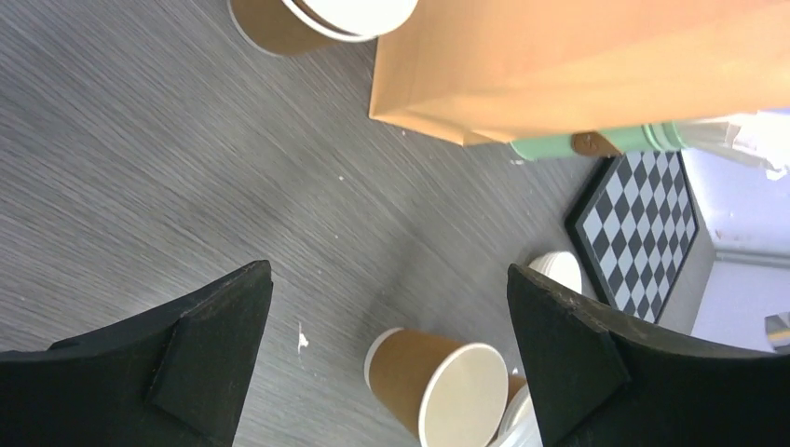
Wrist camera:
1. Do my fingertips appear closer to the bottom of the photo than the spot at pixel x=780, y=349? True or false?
False.
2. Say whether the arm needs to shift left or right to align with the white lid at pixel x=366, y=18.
Left.
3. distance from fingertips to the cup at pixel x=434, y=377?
14.6 cm.
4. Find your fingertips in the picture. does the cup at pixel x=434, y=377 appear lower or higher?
Lower.
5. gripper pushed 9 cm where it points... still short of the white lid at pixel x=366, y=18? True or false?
True.
